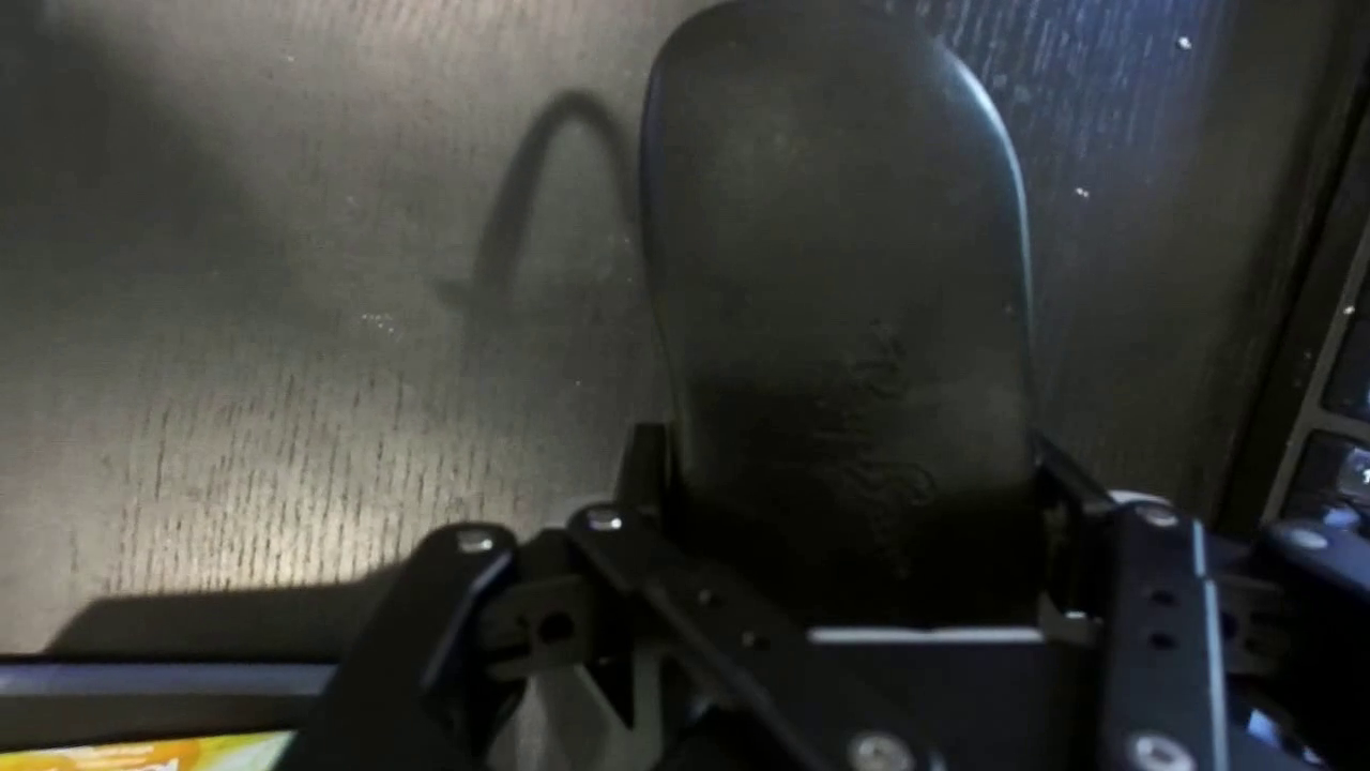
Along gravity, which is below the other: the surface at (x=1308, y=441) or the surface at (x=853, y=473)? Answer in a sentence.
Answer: The surface at (x=1308, y=441) is lower.
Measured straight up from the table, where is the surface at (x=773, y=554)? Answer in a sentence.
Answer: It's 10.5 cm up.
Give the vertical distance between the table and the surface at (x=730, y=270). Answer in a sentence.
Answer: Its height is 10.0 cm.
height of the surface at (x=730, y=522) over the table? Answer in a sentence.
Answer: Its height is 10.3 cm.
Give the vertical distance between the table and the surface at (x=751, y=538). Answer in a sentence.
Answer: It's 10.4 cm up.
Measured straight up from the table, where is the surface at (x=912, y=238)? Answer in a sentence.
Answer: Its height is 10.4 cm.
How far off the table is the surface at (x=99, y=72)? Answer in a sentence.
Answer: Its height is 0.0 cm.
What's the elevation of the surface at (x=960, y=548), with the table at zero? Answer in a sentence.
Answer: Its height is 10.7 cm.
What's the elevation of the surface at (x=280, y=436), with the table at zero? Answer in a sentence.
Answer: It's 0.0 cm up.
